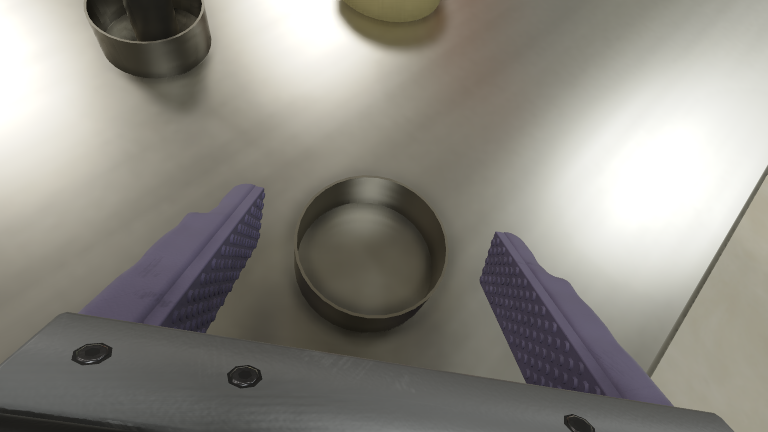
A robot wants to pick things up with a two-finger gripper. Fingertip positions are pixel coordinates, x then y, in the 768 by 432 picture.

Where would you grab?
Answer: [[280, 226], [455, 289]]

